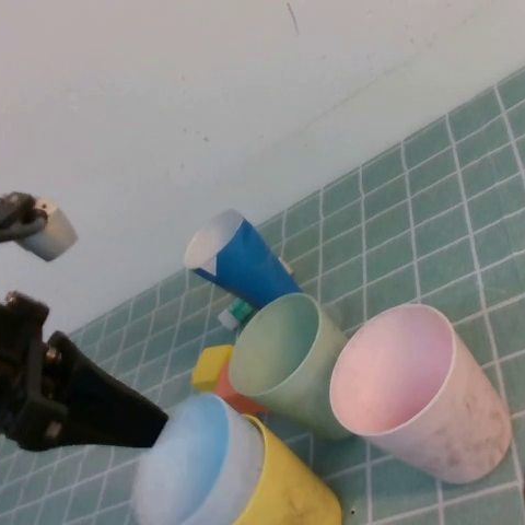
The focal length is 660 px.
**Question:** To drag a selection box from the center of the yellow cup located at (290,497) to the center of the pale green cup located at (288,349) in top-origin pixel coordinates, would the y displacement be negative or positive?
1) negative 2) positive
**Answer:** 1)

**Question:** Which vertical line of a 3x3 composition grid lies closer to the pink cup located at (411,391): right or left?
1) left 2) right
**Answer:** 2)

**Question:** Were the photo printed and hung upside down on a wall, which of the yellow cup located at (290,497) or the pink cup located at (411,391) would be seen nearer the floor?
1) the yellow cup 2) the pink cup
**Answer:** 2)

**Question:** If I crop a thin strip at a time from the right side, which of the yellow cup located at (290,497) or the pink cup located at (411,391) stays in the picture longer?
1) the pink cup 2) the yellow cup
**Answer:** 2)

